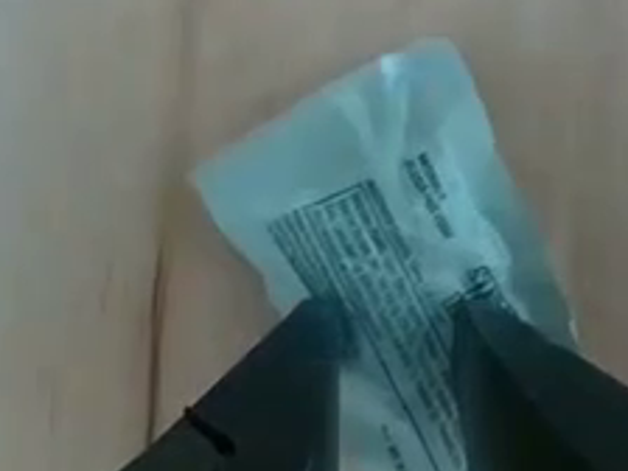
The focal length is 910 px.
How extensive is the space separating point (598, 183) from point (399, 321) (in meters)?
0.026

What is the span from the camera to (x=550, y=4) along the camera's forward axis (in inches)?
3.78

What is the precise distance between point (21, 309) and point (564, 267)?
6.4 centimetres

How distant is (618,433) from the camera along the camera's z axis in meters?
0.074

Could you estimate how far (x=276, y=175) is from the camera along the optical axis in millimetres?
102

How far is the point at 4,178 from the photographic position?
10.9 centimetres

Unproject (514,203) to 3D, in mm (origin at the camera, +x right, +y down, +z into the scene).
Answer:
(22, -4, 99)

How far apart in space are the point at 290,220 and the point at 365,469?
0.030m

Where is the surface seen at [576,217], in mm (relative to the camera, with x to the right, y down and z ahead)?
(28, -2, 99)

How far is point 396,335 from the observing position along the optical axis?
103 mm

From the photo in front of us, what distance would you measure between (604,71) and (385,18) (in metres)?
0.024

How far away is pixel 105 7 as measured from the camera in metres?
0.104

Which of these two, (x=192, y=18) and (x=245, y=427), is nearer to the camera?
(x=245, y=427)

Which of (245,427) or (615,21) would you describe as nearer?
(245,427)

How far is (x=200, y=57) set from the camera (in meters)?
0.103

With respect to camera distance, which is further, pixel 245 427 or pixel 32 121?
pixel 32 121

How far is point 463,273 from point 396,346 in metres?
0.011

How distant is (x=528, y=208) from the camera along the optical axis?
9.9 cm

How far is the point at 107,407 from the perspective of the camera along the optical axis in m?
0.111

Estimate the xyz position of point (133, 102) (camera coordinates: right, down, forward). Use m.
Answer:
(-0.021, -0.015, 0.105)
